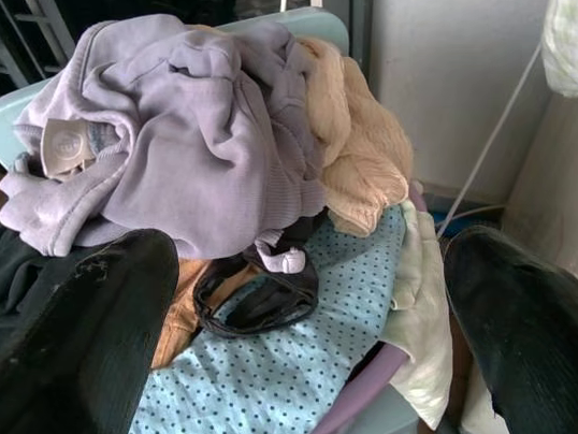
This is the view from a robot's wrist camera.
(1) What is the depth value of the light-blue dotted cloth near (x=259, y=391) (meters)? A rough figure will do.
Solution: 0.23 m
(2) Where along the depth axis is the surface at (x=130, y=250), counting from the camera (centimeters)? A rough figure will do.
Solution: 8 cm
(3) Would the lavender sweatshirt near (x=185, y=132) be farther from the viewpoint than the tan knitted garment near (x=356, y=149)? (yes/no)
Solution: No
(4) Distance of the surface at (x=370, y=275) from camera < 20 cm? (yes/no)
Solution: No
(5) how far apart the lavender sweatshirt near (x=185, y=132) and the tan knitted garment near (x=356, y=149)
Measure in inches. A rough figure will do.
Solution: 5 in
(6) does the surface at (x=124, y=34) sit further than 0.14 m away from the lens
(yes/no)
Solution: Yes
